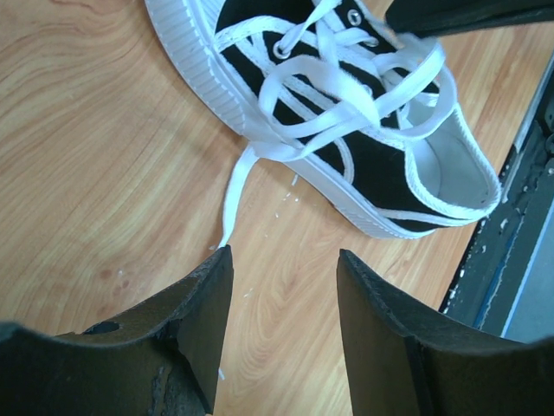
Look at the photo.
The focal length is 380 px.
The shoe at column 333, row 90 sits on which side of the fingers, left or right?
right
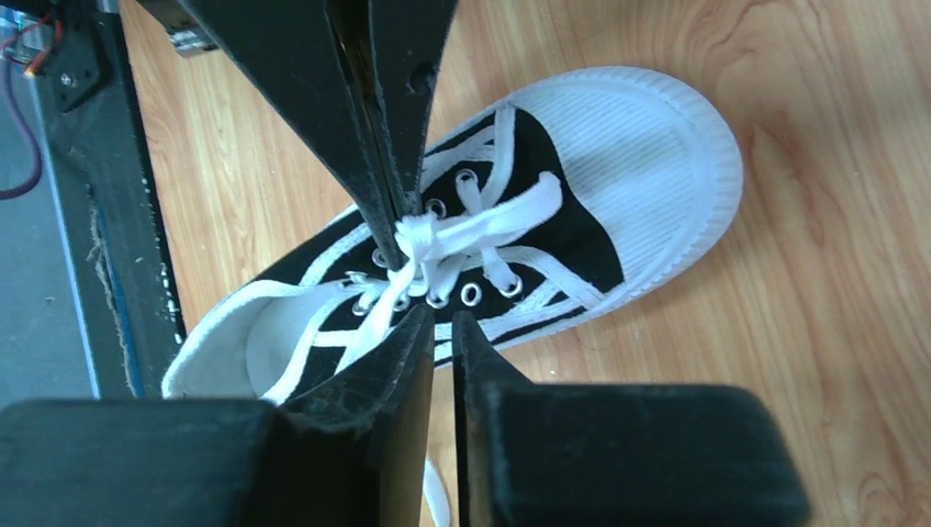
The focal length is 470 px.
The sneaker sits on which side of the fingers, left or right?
right
